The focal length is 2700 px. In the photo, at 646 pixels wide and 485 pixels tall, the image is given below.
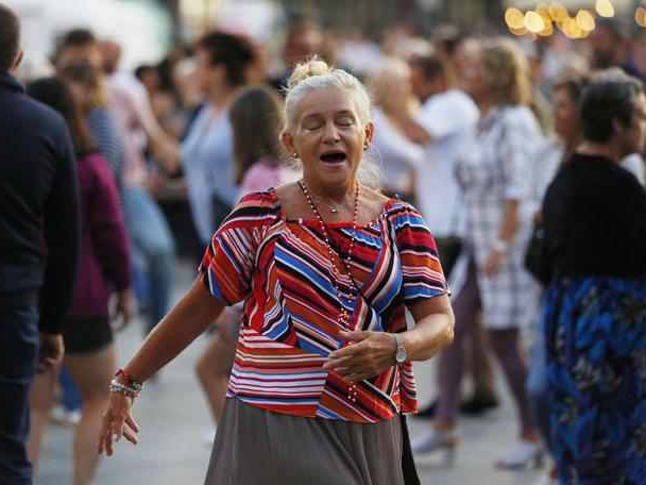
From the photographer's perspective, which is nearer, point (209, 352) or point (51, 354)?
point (51, 354)

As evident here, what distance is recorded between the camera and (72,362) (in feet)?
38.4

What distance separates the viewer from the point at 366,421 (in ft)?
23.3

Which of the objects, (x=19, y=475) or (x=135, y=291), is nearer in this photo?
(x=19, y=475)

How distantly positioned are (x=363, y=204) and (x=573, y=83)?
5531mm

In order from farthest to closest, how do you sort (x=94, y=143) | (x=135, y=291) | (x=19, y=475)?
(x=135, y=291) > (x=94, y=143) > (x=19, y=475)

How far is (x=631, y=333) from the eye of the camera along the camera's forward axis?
34.0ft

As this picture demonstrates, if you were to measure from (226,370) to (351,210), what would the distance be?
5831 millimetres

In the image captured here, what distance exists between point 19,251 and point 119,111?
9.84m

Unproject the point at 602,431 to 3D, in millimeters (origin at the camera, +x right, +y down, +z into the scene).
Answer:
(1092, 735, 10539)

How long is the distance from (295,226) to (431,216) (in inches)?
383

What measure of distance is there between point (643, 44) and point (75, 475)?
24929mm

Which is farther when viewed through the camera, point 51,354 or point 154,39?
point 154,39

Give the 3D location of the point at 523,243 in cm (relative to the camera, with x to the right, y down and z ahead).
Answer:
(107, 0, 1448)

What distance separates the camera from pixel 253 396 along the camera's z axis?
7.13 m

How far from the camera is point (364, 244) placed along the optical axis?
7215 mm

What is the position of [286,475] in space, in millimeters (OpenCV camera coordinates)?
(-95, 605, 7012)

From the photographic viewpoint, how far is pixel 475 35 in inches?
1564

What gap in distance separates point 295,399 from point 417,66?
12.9m

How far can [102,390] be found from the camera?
11758mm

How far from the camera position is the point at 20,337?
9383 millimetres

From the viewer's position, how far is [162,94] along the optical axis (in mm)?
28766

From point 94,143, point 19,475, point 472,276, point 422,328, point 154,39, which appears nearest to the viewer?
point 422,328
